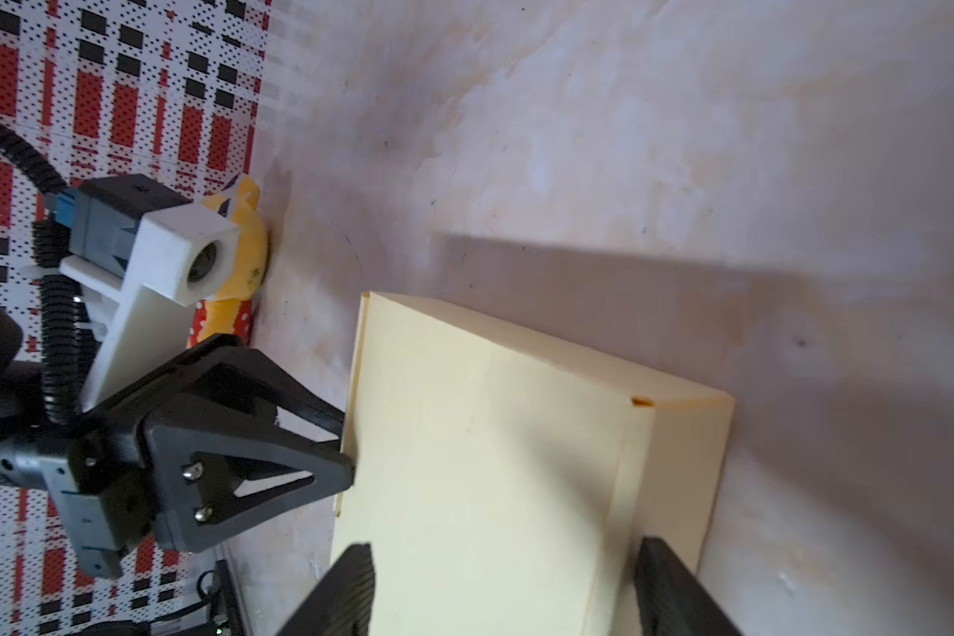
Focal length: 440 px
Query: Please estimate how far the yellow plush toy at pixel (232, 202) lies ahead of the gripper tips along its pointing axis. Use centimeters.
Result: 36.4 cm
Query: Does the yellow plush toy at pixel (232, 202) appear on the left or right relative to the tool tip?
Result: left
